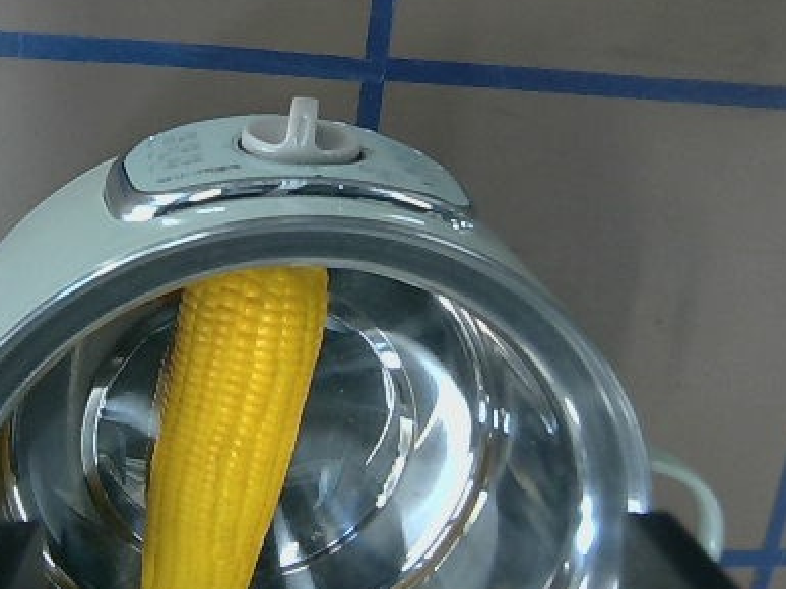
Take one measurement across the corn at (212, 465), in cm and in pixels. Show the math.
True size ≈ 4.6 cm
Opposite edges: (155, 450), (281, 483)
Size in pixels = √((281 - 155)² + (483 - 450)²) = 130 px
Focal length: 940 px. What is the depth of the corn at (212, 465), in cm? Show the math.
Depth = focal length · true size / size in pixels = 940 · 4.6 / 130 = 33.3 cm
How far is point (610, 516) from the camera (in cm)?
30.4
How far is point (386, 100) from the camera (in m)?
0.391
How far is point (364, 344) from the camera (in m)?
0.376
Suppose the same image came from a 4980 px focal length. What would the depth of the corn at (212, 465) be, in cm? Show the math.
Depth = focal length · true size / size in pixels = 4980 · 4.6 / 130 = 176.2 cm
